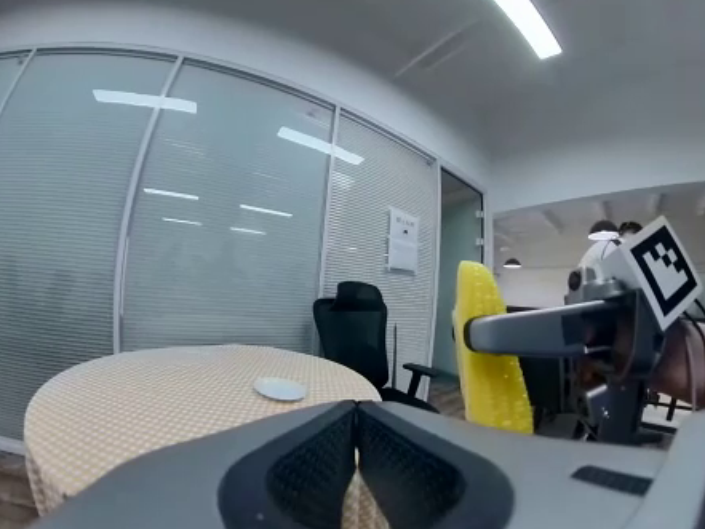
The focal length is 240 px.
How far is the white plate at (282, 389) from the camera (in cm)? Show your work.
Actual size: about 14.6 cm
Edges: (254, 389), (306, 389)
Apparent size = 306 - 254 = 52 px
Depth = focal length * actual size / apparent size = 240 * 14.6 / 52 = 67.4 cm
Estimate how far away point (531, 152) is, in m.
2.222
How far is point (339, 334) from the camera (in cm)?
135.0
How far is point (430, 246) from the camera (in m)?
1.997
